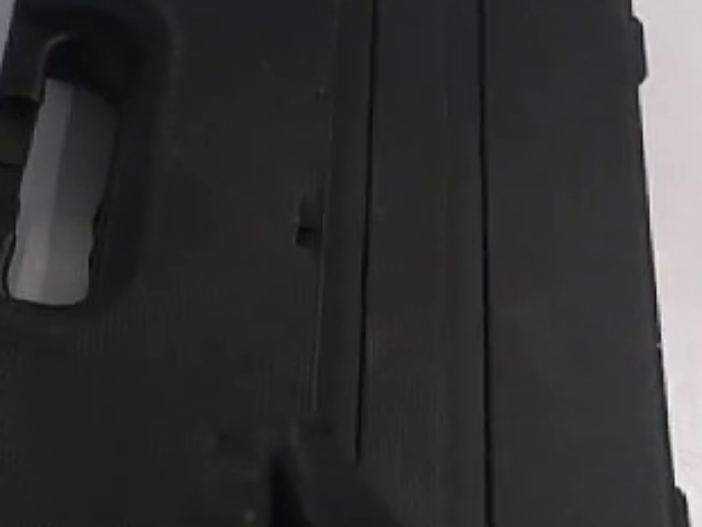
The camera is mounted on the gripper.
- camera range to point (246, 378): 11.9 inches
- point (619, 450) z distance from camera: 13.2 inches
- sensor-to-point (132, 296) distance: 11.8 inches
